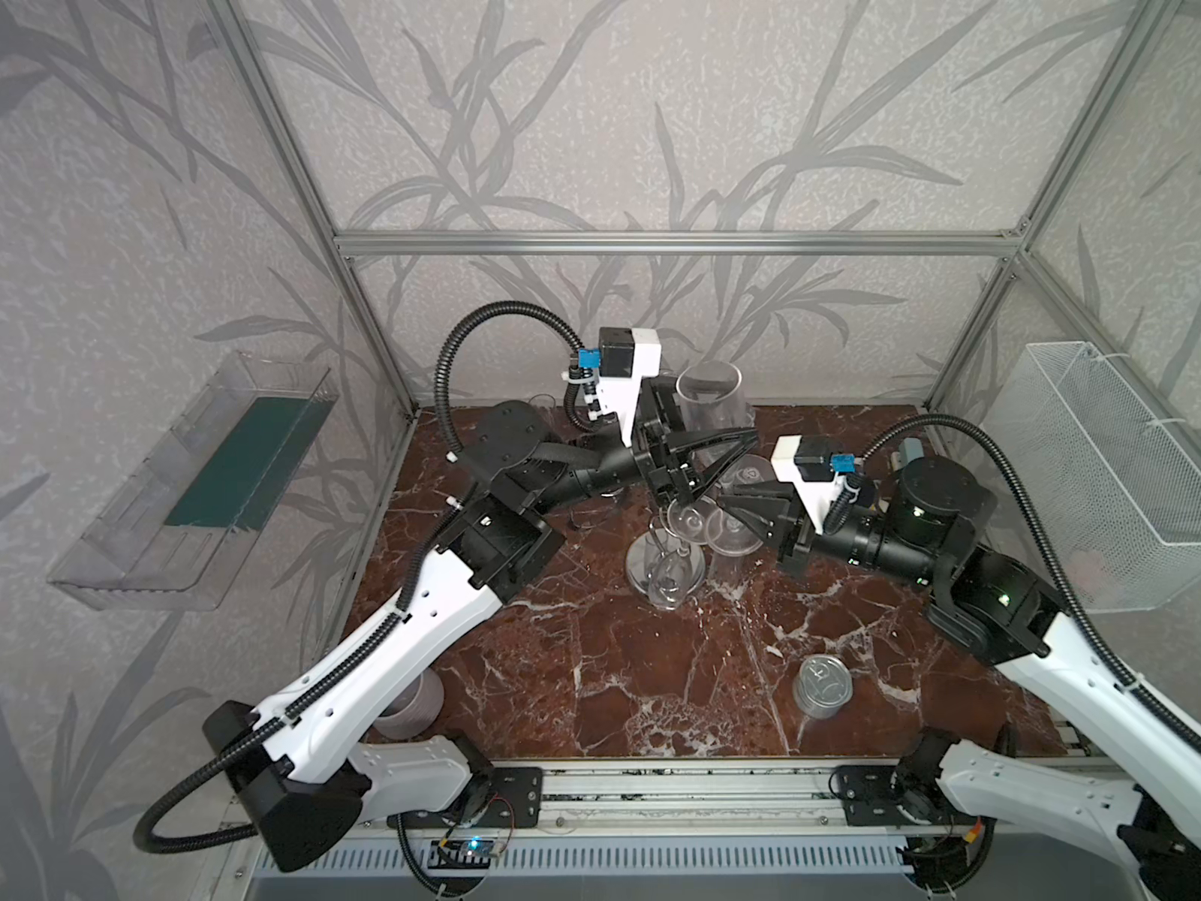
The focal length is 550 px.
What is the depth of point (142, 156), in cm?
62.5
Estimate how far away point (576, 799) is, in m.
0.77
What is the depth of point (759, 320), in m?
1.12
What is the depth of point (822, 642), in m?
0.90
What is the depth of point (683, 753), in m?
0.79
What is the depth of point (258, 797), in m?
0.36
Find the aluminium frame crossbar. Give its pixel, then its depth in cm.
(346, 243), 95.9 cm
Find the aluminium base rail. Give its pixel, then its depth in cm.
(669, 821), 74.2 cm
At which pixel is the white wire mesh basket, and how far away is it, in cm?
(1142, 521), 61.6 cm
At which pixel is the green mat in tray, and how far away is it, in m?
(248, 473), 0.642 m
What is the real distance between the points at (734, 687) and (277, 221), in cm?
100.4
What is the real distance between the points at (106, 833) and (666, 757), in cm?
63.4
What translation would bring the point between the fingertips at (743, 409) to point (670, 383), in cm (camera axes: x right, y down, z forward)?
-6.3, -2.5, 1.8
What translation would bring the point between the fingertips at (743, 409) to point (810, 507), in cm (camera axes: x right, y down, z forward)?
6.0, 8.6, 0.5
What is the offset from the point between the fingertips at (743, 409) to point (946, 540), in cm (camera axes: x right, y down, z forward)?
15.6, 10.8, -3.9
